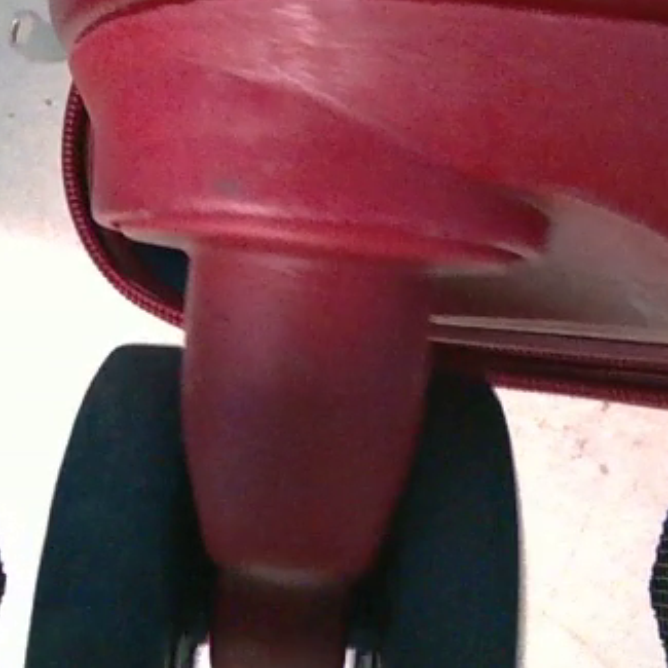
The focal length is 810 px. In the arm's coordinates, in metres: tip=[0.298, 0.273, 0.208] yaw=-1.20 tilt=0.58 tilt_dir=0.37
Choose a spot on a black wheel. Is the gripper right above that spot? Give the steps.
Black wheel: at (449, 568)
Where the gripper would land: (325, 538)
Gap right in the image ≈ 0.012 m
Gap up in the image ≈ 0.003 m
Image right, in the arm's axes = (cos(yaw), sin(yaw)) = (cos(-1.20), sin(-1.20)) = (0.362, -0.932)
Image up, in the arm's axes = (-sin(yaw), cos(yaw)) = (0.932, 0.362)
Move = gap right × image right + gap up × image up = 0.012 × (0.362, -0.932) + 0.003 × (0.932, 0.362) = (0.007, -0.010) m
New position = tip + move = (0.298, 0.273) + (0.007, -0.010) = (0.305, 0.263) m
Distance to move = √(0.007² + (-0.010)²) = 0.012 m
Lined up (within 0.02 m)? 0.012 < 0.02, so yes
